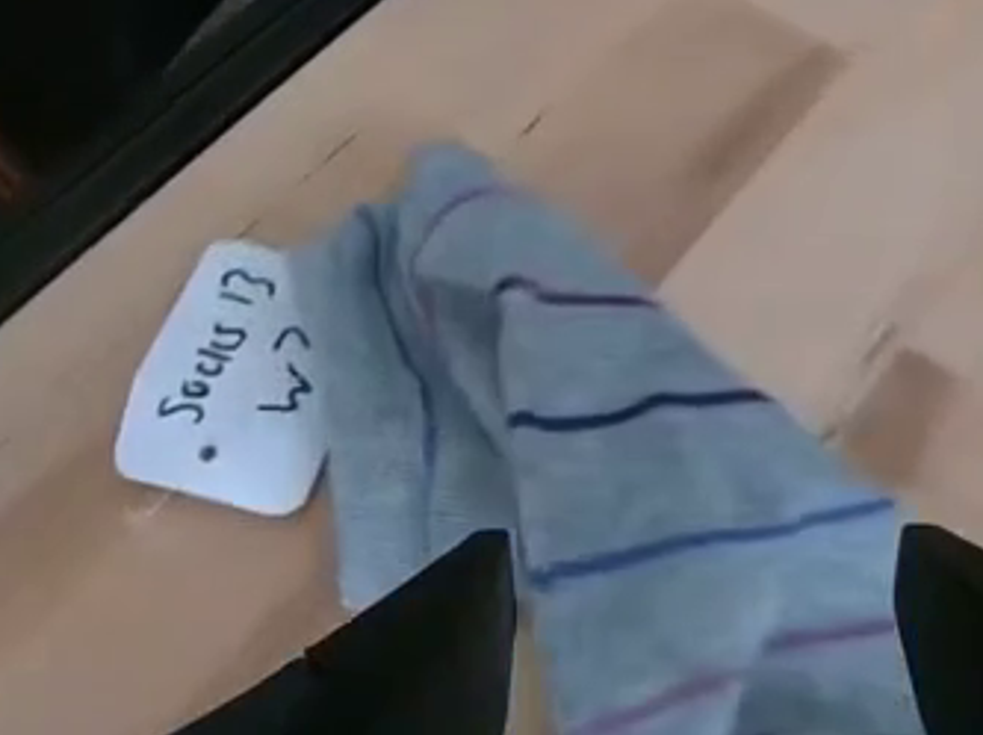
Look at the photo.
### For my lab report, what is the width of the handwritten tag? (in inches)
The physical width of the handwritten tag comes out to 1.4 in.

### What is the depth value of the handwritten tag? (in inches)
The handwritten tag sits 7.0 in from the camera.

